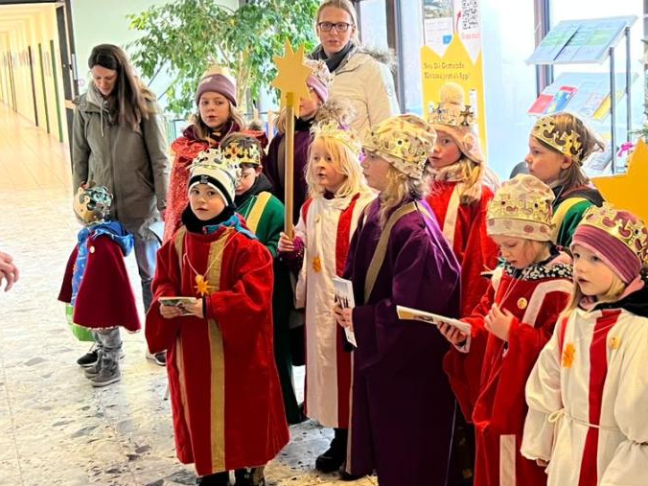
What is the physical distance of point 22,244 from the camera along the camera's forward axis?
7390 mm

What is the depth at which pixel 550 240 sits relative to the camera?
7.46 feet

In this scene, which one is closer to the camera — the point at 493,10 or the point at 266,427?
the point at 266,427

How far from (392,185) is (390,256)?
21cm

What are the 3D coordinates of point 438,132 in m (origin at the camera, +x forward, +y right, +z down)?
(2.98, 0.39, -0.38)

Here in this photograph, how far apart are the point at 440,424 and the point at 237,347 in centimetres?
69

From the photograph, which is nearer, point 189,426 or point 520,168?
point 189,426

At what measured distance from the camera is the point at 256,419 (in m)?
2.94

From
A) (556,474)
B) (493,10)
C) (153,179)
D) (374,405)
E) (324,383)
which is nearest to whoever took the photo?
(556,474)

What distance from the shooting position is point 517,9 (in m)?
6.82

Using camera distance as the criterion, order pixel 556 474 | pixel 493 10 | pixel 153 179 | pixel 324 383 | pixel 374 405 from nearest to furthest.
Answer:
pixel 556 474, pixel 374 405, pixel 324 383, pixel 153 179, pixel 493 10

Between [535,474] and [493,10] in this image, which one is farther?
[493,10]

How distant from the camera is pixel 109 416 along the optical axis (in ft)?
12.8

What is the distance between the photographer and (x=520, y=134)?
710cm

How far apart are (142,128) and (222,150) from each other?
1.16 metres

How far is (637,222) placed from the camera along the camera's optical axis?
1965 millimetres

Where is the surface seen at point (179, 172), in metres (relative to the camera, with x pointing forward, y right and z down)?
(3.75, -0.62, -0.31)

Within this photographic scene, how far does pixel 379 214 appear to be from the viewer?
2683 mm

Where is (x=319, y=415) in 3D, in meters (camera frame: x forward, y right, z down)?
(3.24, -0.02, 0.63)

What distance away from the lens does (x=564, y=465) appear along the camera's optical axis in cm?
205

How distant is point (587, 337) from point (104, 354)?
9.46ft

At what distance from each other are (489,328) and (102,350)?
258 cm

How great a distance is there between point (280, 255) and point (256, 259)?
1.05ft
